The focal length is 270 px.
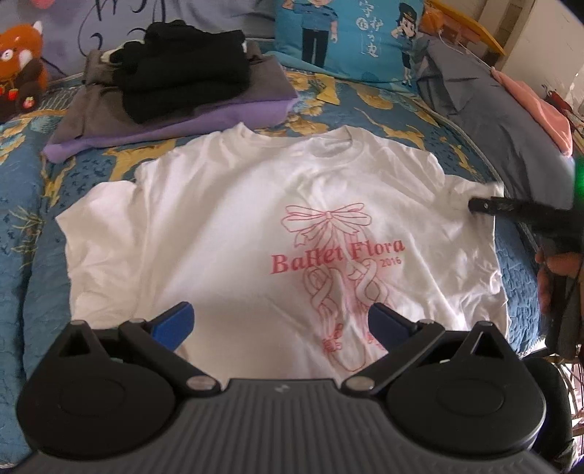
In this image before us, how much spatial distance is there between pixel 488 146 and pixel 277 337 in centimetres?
59.4

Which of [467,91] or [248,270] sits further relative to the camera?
[467,91]

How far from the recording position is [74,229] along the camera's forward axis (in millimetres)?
224

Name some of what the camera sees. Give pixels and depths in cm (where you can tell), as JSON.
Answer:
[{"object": "white T-shirt", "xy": [255, 226], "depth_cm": 26.2}, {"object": "pink garment", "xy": [540, 109]}, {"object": "blue cartoon pillow", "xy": [350, 40], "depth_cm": 46.1}, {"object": "plush toy", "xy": [20, 62]}]

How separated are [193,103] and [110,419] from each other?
31.6cm

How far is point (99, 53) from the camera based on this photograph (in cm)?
28.8

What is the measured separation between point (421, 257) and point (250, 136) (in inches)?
9.57

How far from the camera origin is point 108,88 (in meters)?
0.274

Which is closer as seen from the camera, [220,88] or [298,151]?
[220,88]

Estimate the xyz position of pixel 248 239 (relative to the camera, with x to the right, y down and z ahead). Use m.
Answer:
(-0.031, 0.000, 0.252)

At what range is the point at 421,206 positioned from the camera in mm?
311

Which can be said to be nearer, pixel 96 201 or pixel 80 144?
pixel 96 201

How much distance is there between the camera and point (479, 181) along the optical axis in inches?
16.60

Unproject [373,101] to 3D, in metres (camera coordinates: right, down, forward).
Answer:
(0.184, -0.278, 0.485)

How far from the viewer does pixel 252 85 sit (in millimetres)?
305

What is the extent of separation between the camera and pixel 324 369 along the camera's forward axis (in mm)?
205

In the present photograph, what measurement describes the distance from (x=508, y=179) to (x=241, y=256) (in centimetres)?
55.9

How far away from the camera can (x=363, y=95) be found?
488 mm
